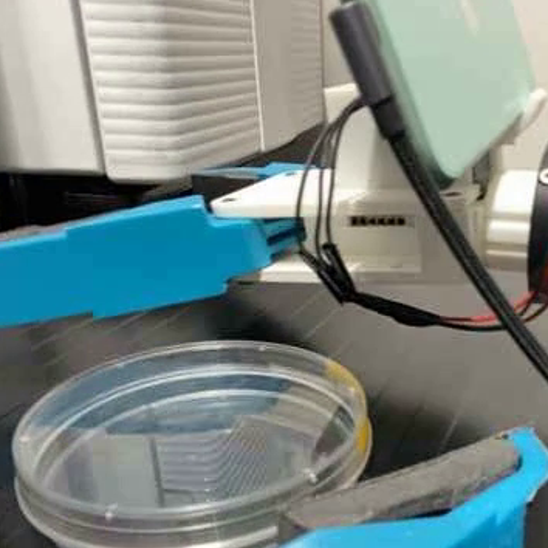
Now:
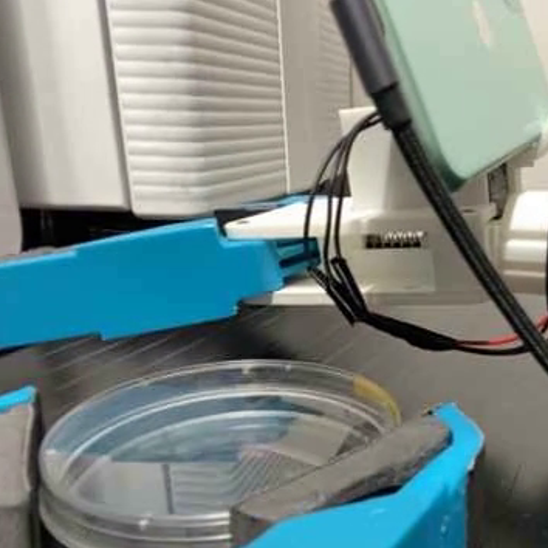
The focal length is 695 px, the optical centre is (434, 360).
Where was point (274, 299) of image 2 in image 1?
[263, 276]
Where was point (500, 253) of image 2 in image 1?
[484, 234]
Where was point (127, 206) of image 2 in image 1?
[102, 171]
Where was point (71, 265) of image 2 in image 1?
[61, 246]
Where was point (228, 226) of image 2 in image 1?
[214, 204]
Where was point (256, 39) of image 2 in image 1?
out of view
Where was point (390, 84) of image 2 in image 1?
[387, 96]
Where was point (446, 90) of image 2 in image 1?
[437, 91]
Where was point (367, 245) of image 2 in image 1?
[353, 222]
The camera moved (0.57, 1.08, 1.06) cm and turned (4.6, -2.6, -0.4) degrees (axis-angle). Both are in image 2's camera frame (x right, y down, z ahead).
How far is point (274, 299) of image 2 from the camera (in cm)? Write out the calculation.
In image 1: (263, 276)
Lens distortion: small
Without the rotation = (263, 276) rotated by (-4.6, 2.6, 0.4) degrees = (297, 332)
Shift in y = 332 − 299 = 33 px
Pixels from centre = 332 − 360 = -28 px
Depth = (focal length × move down − pixels from centre × move ahead) / shift = (695 × 1.08 − (-28) × 1.06) / 33 = (750.6 − (-29.68)) / 33 = 780.28 / 33 = 23.6 cm
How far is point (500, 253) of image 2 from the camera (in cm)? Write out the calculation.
In image 1: (484, 234)
Lens distortion: small
Without the rotation = (484, 234) rotated by (-4.6, 2.6, 0.4) degrees = (516, 291)
Shift in y = 291 − 253 = 38 px
Pixels from centre = 291 − 360 = -69 px
Depth = (focal length × move down − pixels from centre × move ahead) / shift = (695 × 1.08 − (-69) × 1.06) / 38 = (750.6 − (-73.14)) / 38 = 823.74 / 38 = 21.7 cm
